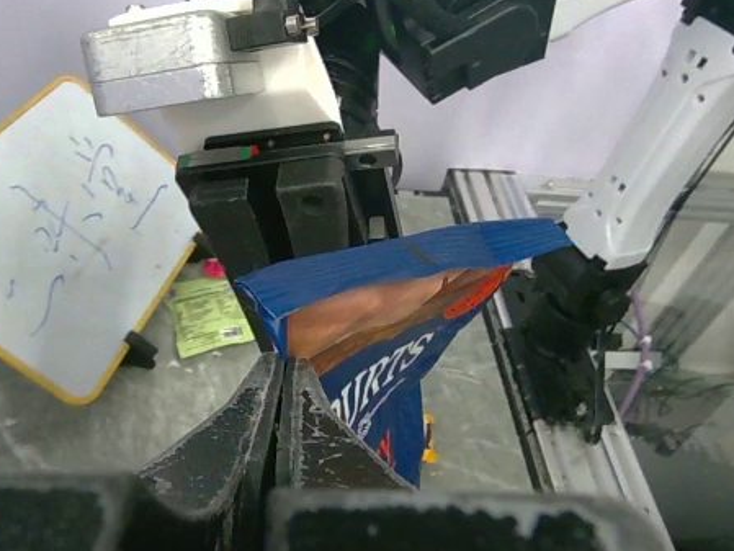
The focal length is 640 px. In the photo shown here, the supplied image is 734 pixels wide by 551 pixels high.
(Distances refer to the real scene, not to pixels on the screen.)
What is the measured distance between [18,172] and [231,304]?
0.749ft

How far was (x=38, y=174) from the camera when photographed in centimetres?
57.0

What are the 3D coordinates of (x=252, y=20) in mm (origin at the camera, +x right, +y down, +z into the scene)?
(-31, -68, 170)

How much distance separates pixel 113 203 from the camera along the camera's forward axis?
61.5cm

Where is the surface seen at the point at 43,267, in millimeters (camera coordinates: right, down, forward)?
(-280, -7, 533)

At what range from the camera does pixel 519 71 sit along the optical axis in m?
0.783

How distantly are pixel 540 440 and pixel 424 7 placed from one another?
438 mm

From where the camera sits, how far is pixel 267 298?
0.137 metres

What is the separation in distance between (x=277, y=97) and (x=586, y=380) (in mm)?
514

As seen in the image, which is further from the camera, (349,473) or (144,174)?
(144,174)

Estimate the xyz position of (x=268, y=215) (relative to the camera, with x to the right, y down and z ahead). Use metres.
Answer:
(-0.034, -0.021, 0.223)

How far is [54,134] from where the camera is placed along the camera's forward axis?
600 millimetres

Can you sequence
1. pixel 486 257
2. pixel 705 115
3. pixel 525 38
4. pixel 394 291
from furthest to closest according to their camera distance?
pixel 705 115, pixel 525 38, pixel 486 257, pixel 394 291

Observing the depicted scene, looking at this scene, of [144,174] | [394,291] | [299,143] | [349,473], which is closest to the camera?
[349,473]

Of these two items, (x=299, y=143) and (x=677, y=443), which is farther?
(x=677, y=443)

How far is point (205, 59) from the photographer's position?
16.9 cm

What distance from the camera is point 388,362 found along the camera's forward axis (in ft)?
0.594

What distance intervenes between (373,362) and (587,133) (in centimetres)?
77.6

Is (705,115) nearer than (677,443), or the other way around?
(705,115)

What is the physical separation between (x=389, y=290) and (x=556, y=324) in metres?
0.504

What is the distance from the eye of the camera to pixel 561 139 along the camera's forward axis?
86.6 centimetres

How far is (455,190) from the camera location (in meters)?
0.855

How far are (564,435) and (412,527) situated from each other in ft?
2.023
